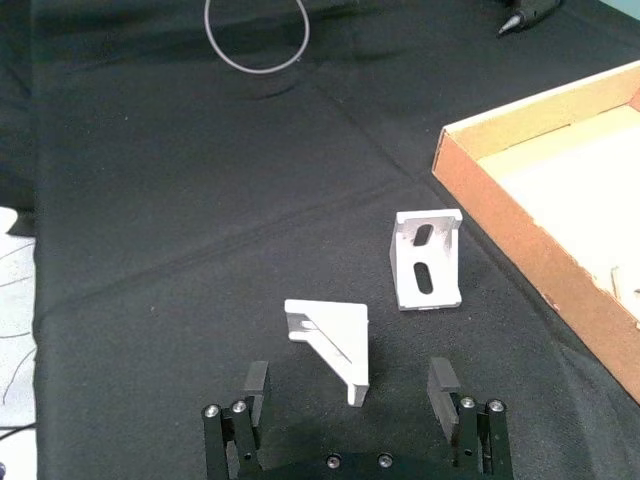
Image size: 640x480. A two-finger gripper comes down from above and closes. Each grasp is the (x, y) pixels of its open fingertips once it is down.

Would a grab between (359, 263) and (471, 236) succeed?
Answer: Yes

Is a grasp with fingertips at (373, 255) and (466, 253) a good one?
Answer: Yes

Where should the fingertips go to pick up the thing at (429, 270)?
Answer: [[374, 273], [471, 265]]

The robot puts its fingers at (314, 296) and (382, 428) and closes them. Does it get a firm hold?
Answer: Yes

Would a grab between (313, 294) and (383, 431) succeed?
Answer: Yes

